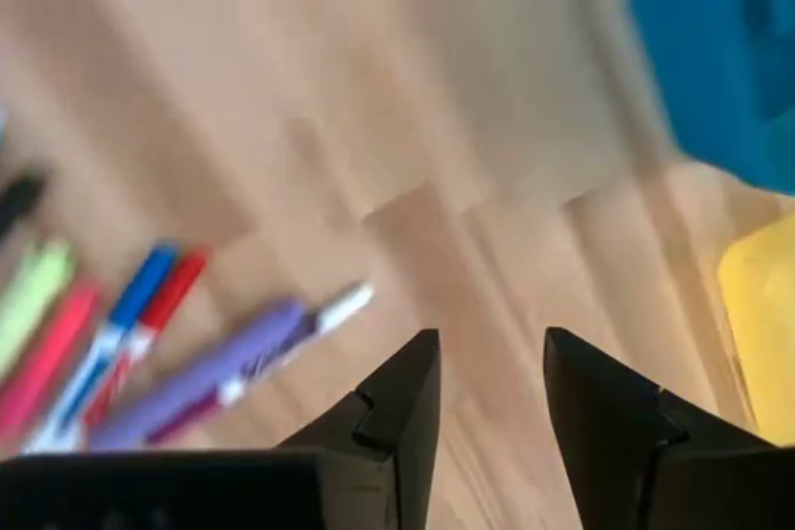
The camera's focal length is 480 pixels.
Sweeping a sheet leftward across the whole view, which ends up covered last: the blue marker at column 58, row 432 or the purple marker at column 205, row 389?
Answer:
the blue marker
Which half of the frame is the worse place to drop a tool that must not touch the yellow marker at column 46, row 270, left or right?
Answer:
left
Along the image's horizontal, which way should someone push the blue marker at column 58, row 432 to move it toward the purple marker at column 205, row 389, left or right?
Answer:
right
